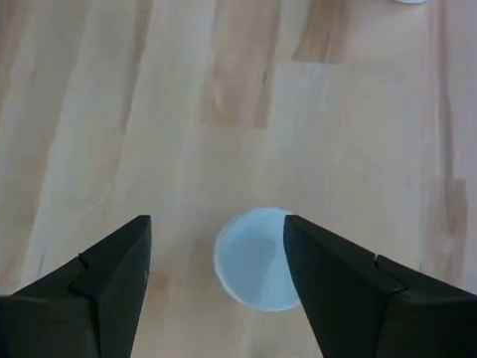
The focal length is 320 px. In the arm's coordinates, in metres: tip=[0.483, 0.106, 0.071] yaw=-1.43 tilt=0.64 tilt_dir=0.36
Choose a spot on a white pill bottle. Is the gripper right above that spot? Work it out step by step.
White pill bottle: pixel (254, 261)
Where the gripper would land: (225, 232)
Offset right in the image ≈ 0.010 m
Offset up in the image ≈ -0.009 m
Image right, in the arm's axes = (cos(yaw), sin(yaw)) = (cos(-1.43), sin(-1.43)) = (0.140, -0.990)
Image up, in the arm's axes = (-sin(yaw), cos(yaw)) = (0.990, 0.140)
Move = offset right · image right + offset up · image up = 0.010 · (0.140, -0.990) + (-0.009) · (0.990, 0.140) = (-0.008, -0.011) m
Target = tip + move = (0.483, 0.106) + (-0.008, -0.011) = (0.475, 0.095) m
Length of the move = √((-0.008)² + (-0.011)²) = 0.014 m
Lined up (within 0.02 m)? 0.014 < 0.02, so yes
